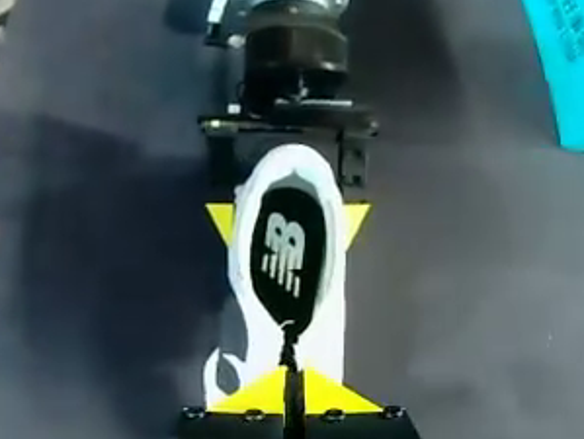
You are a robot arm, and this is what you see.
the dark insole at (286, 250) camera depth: 306 millimeters.
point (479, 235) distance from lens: 355 millimeters.
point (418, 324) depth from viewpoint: 343 millimeters.
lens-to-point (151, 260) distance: 348 millimeters.
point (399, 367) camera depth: 337 millimeters.
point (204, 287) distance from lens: 346 millimeters.
